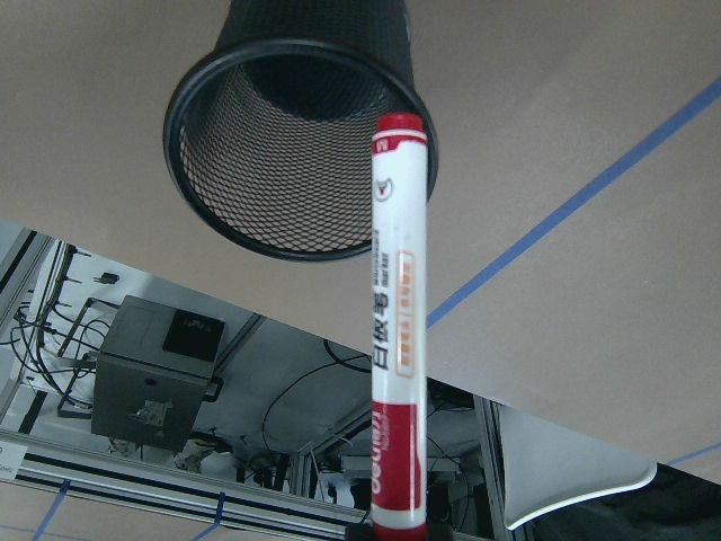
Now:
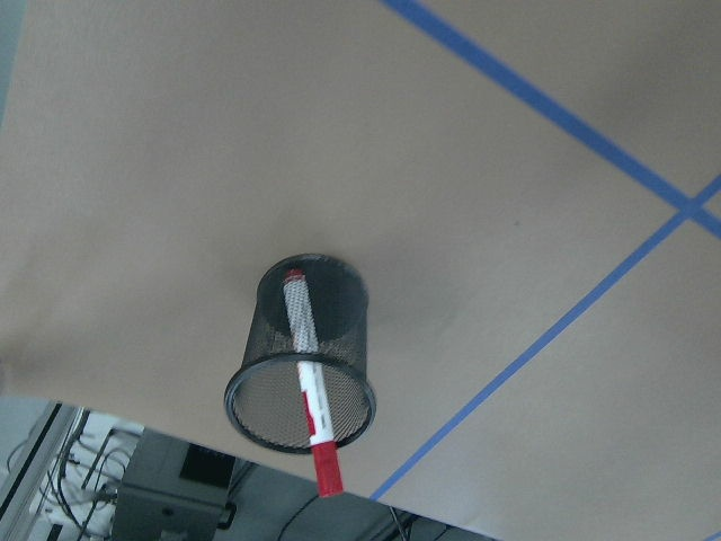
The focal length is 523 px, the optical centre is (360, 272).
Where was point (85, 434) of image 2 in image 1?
[60, 303]
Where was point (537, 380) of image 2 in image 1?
[641, 197]
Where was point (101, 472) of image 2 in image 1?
[82, 342]
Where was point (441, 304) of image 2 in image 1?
[530, 46]
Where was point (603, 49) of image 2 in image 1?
out of view
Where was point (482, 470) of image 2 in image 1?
[528, 330]
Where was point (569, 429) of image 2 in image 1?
[660, 277]
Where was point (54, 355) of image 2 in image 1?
out of view
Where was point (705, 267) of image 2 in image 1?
out of view
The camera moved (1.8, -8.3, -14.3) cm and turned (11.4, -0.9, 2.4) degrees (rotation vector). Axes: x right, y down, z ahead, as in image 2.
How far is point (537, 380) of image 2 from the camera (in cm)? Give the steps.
In image 1: (641, 197)
Lens distortion: small
Without the rotation = (641, 197) rotated by (-11.4, 0.9, -2.4) degrees = (647, 290)
Parallax in x = 647 - 537 = 110 px
Pixels from centre = 647 - 360 = 287 px
Depth = (focal length * move right - pixels from centre * move ahead) / parallax = (523 * 1.8 - 287 * (-14.3)) / 110 = (941.4 - (-4104.1)) / 110 = 5045.5 / 110 = 45.9 cm
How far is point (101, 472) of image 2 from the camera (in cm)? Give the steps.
In image 1: (82, 342)
Lens distortion: small
Without the rotation = (82, 342) rotated by (-11.4, 0.9, -2.4) degrees = (84, 463)
Parallax in x = 84 - 101 = -17 px
Pixels from centre = 84 - 360 = -276 px
Depth = (focal length * move right - pixels from centre * move ahead) / parallax = (523 * 1.8 - (-276) * (-14.3)) / (-17) = (941.4 - 3946.8) / (-17) = -3005.4 / (-17) = 176.8 cm
